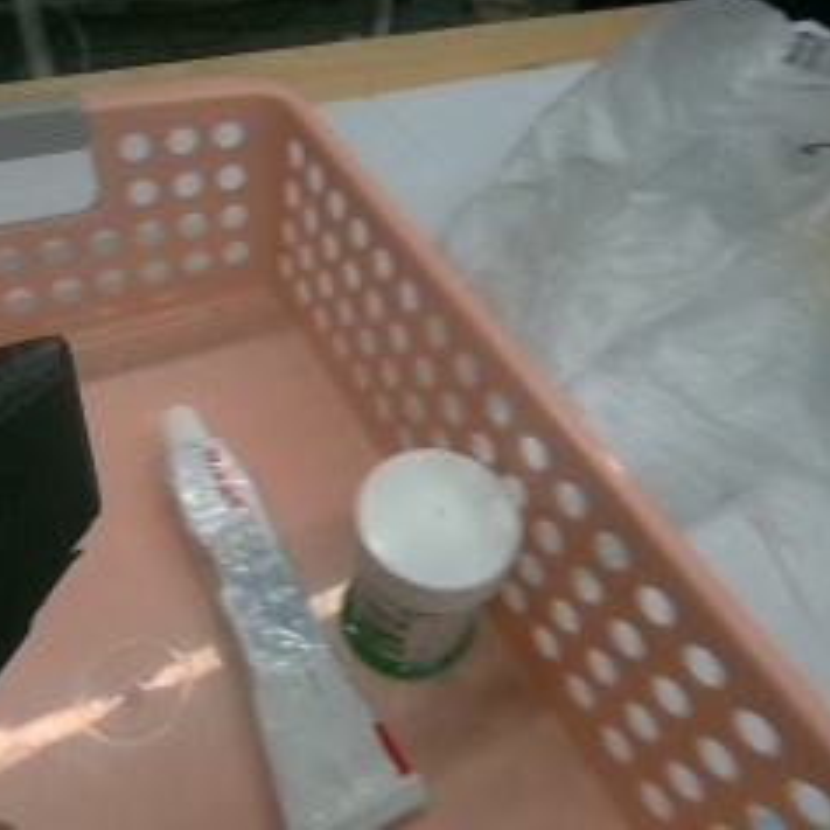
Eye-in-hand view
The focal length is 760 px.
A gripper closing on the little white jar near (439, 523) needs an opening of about 34 mm.
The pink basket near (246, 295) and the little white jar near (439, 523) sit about 152 mm from each other.
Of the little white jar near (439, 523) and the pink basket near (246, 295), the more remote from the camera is the pink basket.
